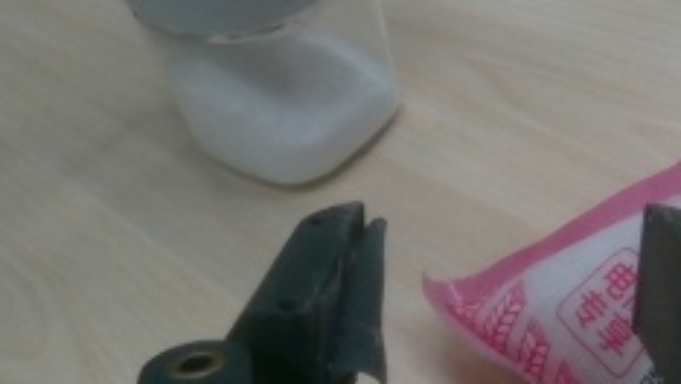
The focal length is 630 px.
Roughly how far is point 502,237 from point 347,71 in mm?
81

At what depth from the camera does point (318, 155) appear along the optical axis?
0.771ft

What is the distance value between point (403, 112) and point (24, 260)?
152mm

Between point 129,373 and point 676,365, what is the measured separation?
167mm

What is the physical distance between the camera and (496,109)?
255 millimetres

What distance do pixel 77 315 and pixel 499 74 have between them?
18.7 centimetres

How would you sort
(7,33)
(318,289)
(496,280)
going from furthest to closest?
1. (7,33)
2. (496,280)
3. (318,289)

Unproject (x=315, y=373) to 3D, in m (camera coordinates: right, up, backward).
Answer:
(-0.003, -0.021, -0.072)

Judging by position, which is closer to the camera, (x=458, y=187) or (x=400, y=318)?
(x=400, y=318)

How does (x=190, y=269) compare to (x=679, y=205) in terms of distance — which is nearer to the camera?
(x=679, y=205)

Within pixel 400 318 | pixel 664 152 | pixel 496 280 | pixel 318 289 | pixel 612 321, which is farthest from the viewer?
pixel 664 152

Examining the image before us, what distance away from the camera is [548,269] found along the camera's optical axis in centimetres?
15.6

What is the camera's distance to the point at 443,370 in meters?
0.177

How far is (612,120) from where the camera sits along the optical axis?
23.6 centimetres

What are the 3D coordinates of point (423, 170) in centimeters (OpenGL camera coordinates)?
(3.2, 0.8, -23.8)

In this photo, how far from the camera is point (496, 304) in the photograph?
0.540 ft

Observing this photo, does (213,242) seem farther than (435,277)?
Yes

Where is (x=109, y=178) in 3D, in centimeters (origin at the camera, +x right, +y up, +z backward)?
(-9.1, 0.5, -27.3)

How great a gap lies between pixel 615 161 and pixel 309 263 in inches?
6.84

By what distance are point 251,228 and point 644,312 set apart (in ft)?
0.544

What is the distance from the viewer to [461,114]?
257mm

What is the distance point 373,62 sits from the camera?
239 mm

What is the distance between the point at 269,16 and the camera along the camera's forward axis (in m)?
0.195
